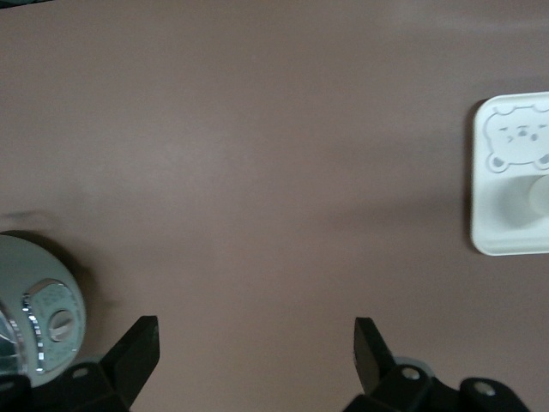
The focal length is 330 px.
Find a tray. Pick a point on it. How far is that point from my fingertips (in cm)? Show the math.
Where the fingertips would meet: at (256, 335), depth ≈ 16.4 cm
Tray: at (508, 233), depth ≈ 47.4 cm
Forward = object depth - fingertip depth = 47.4 - 16.4 = 31.0 cm
Right of the fingertips ≈ 34.3 cm
Down from the fingertips ≈ -2.7 cm
Total distance = √(forward² + right² + down²) = √(31.0² + 34.3² + (-2.7)²) = 46.3 cm
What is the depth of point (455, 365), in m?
0.513
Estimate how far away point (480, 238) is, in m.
0.476
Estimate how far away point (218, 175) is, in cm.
48.9
